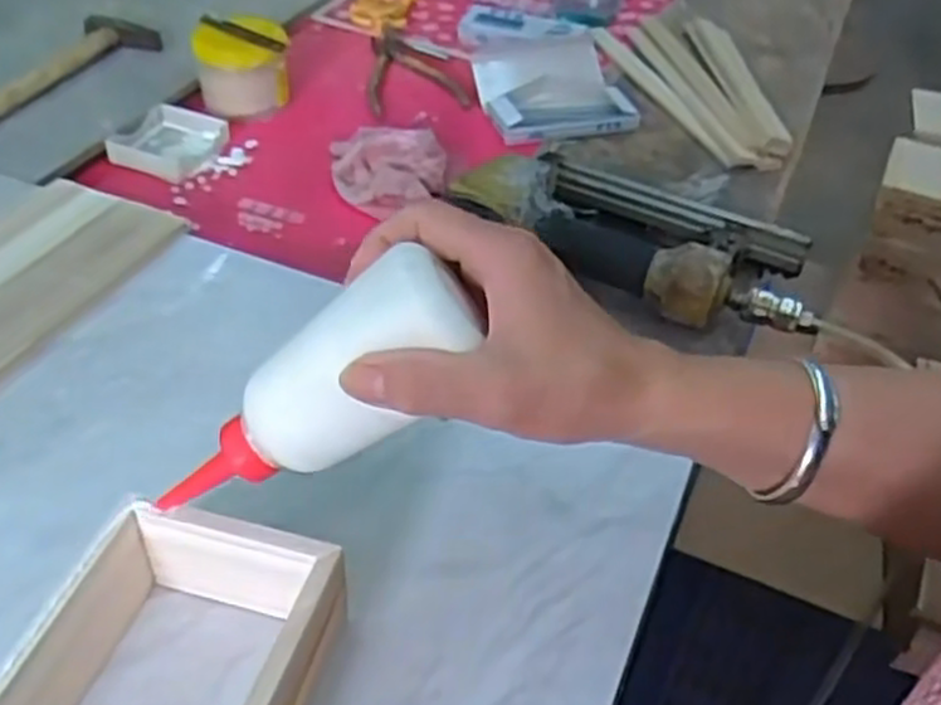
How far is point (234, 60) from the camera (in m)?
0.771
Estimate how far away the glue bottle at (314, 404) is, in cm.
36.8
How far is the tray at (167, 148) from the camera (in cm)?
75.5
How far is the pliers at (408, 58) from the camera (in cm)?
87.7
